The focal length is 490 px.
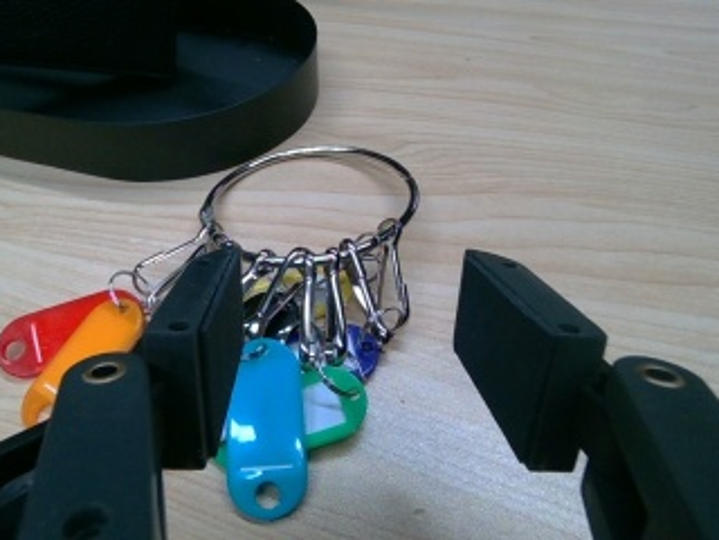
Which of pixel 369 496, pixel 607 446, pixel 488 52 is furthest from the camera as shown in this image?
pixel 488 52

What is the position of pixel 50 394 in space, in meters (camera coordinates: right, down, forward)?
(-0.093, 0.038, 0.139)

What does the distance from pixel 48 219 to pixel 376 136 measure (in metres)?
0.15

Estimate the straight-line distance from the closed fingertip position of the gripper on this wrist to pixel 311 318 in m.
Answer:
0.04

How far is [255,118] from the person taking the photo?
0.695ft

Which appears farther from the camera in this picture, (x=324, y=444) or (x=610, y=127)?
(x=610, y=127)

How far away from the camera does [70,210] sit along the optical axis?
199 millimetres

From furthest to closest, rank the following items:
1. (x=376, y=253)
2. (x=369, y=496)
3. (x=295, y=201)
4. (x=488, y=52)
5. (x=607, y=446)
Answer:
1. (x=488, y=52)
2. (x=295, y=201)
3. (x=376, y=253)
4. (x=369, y=496)
5. (x=607, y=446)

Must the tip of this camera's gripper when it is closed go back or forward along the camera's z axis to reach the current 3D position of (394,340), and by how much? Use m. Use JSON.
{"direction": "forward", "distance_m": 0.051}

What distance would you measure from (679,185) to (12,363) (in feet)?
0.88

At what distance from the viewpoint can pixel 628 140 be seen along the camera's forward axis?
24.3 centimetres

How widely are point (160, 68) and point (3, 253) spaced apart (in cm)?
12.5

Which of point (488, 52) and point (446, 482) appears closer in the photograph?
point (446, 482)

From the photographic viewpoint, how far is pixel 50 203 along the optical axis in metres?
0.20

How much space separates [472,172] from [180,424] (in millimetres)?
185

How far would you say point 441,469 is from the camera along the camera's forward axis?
137 mm

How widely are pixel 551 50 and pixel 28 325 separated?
30.9 cm

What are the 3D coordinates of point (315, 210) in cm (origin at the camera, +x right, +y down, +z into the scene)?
(-1.9, -2.5, 20.4)

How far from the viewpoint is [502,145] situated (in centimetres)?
23.8

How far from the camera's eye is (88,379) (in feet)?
0.21

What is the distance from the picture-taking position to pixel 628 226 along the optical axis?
0.671 ft

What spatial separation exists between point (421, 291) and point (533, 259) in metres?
0.05

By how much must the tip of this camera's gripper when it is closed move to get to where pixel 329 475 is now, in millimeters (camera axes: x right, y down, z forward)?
(-6, 50, 21)

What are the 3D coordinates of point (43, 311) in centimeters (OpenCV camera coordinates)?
(-10.6, 1.4, 15.4)

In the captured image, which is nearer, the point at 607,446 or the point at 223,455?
the point at 607,446

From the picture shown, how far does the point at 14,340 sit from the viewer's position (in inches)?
5.90

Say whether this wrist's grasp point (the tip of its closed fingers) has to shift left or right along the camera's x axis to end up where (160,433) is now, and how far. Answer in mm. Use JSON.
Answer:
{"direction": "left", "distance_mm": 25}
